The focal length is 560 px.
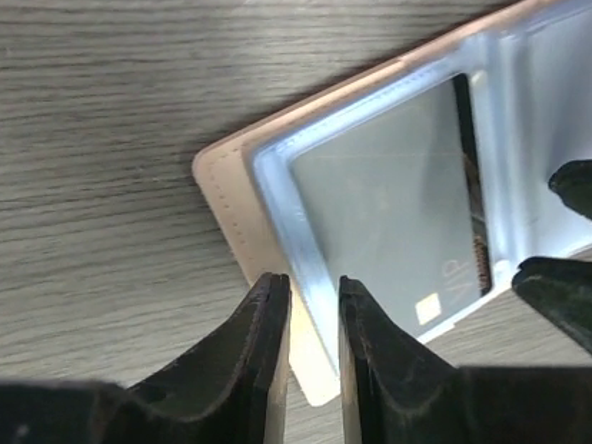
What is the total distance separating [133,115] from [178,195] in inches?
0.90

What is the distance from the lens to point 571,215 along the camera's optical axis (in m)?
0.19

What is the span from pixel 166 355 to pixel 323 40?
9.6 centimetres

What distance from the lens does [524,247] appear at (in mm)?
191

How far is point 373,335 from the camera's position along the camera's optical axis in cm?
10.0

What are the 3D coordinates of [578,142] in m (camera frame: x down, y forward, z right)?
(-0.026, 0.176, 0.092)

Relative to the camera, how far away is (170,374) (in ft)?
0.28

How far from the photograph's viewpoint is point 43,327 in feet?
0.47

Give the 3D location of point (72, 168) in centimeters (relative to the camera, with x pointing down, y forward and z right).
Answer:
(-1.2, 12.6, -4.9)

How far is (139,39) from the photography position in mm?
118

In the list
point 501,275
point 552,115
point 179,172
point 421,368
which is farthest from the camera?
point 501,275

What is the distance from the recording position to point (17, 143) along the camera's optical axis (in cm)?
11.9

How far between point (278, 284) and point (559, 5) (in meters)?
0.11

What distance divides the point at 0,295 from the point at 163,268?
0.123 feet

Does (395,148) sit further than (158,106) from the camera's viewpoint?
Yes

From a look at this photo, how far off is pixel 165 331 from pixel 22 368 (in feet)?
0.12

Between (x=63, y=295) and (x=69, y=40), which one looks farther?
(x=63, y=295)

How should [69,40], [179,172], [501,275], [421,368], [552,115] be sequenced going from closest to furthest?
[421,368] < [69,40] < [179,172] < [552,115] < [501,275]

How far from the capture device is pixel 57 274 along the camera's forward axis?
0.14 m

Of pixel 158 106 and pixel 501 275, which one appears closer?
pixel 158 106

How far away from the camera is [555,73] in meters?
0.16

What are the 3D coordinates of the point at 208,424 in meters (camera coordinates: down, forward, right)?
(0.016, 0.044, -0.007)
